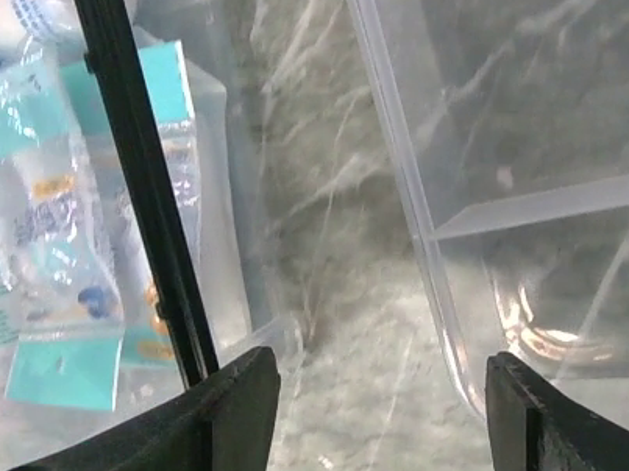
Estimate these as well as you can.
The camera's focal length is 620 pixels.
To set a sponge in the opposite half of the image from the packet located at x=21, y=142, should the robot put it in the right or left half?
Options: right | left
right

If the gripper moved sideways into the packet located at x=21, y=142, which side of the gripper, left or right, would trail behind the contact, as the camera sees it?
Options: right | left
right

